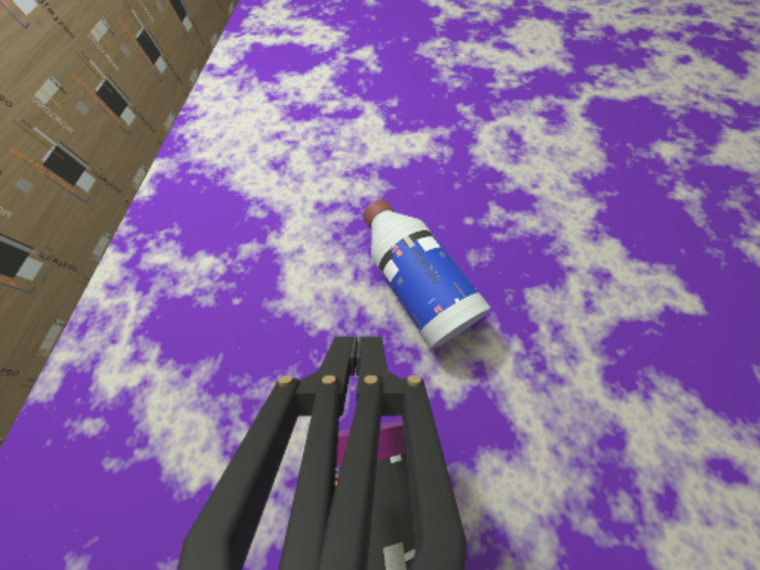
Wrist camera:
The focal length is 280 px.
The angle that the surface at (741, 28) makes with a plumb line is 90 deg.
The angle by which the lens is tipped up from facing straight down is 24 deg.
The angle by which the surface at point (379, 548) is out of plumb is 86 deg.
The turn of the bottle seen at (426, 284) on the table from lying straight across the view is 60 deg.
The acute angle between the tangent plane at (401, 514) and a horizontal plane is 28 deg.
